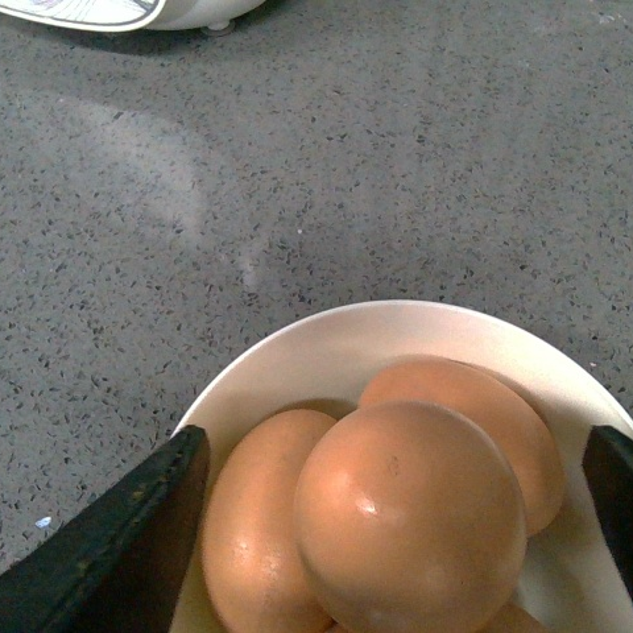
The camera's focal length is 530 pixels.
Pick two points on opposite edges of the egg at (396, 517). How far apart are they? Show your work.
Real size ≈ 3.8 cm
Opposite edges: (294, 517), (522, 517)
Size in the image = 522 - 294 = 228 px
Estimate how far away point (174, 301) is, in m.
0.196
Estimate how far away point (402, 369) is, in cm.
13.4
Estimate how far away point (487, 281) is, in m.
0.195
